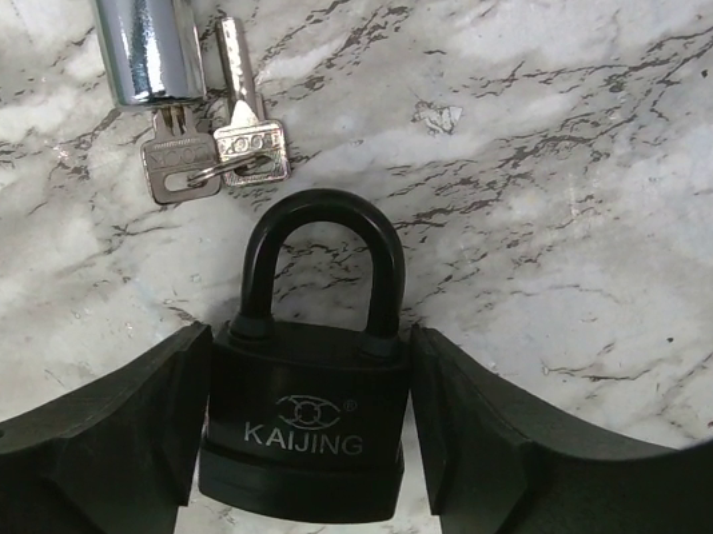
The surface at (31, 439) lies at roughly 2.7 inches from the camera.
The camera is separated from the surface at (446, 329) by 6.0 inches.
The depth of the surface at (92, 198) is 5.6 inches.
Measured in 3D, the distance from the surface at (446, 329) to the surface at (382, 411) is 1.3 inches.
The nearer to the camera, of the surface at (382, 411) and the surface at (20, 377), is the surface at (382, 411).
